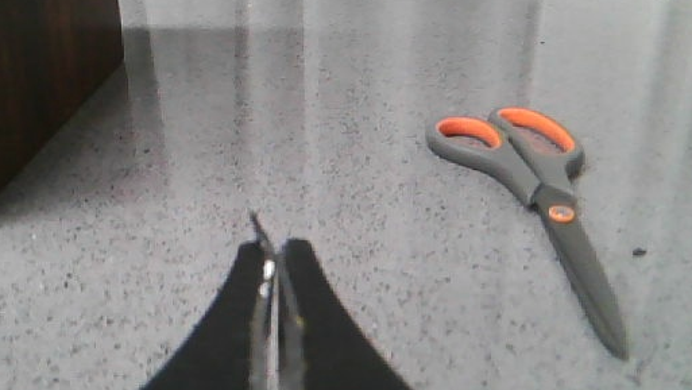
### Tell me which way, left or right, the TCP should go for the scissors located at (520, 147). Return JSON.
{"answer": "right"}

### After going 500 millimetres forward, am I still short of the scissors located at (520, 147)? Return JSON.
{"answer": false}

